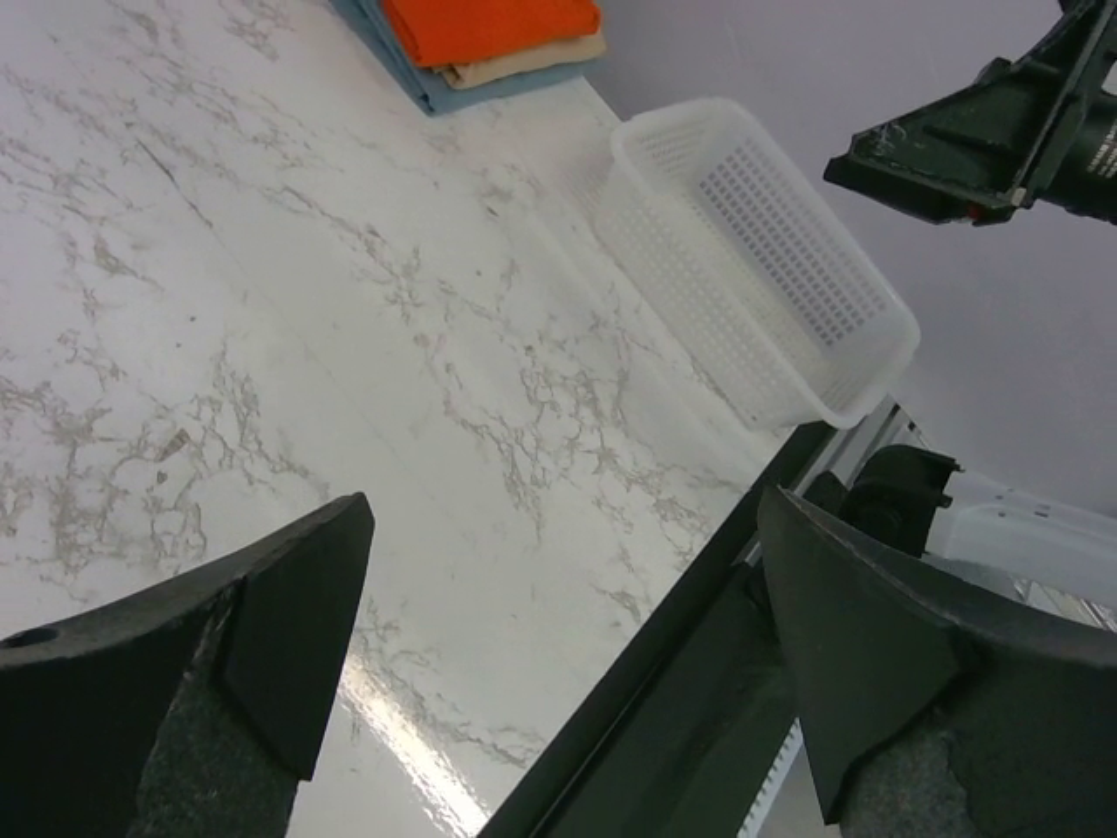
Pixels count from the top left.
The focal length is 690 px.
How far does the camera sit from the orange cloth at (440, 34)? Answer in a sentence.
The camera sees the orange cloth at (440, 34) at a depth of 61.4 centimeters.
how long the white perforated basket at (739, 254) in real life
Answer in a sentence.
The maximum extent of the white perforated basket at (739, 254) is roughly 34.6 centimeters.
